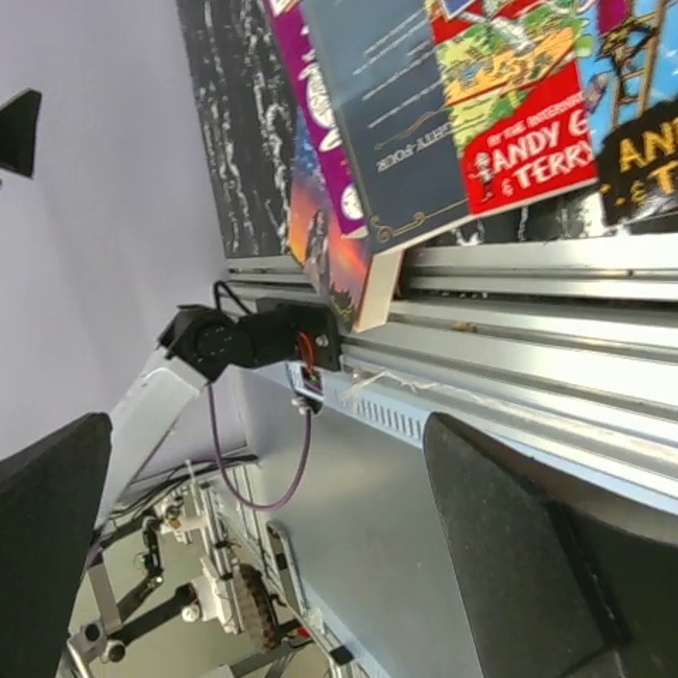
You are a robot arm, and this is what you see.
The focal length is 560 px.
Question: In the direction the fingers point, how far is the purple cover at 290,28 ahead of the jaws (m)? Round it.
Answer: 0.33 meters.

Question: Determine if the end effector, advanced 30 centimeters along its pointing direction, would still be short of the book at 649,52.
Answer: No.

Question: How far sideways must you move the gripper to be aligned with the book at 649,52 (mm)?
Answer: Right: 139 millimeters.

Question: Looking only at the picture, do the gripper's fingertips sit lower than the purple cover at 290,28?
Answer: Yes.

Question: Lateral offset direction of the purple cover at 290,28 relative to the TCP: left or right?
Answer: Right.

